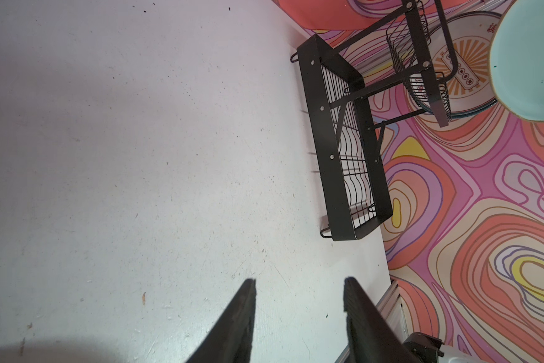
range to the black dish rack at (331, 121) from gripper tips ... 13.7 in
